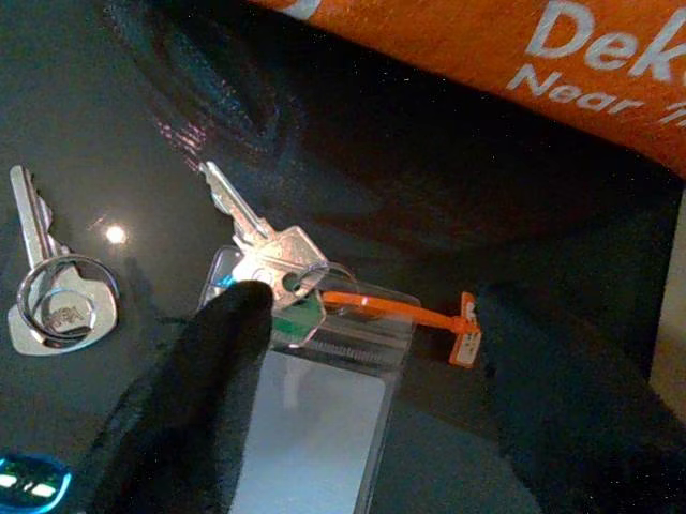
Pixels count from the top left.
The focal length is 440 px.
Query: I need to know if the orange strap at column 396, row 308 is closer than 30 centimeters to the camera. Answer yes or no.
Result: Yes.
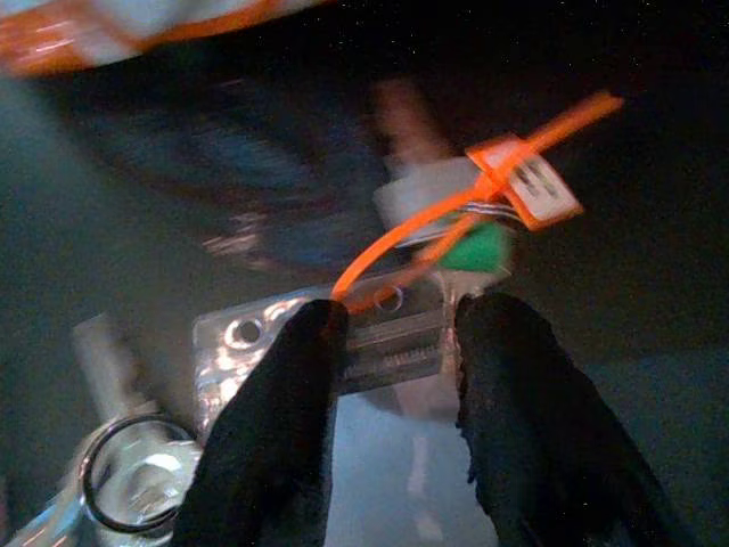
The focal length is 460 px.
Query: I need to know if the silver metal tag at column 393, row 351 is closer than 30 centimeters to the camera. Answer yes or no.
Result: Yes.
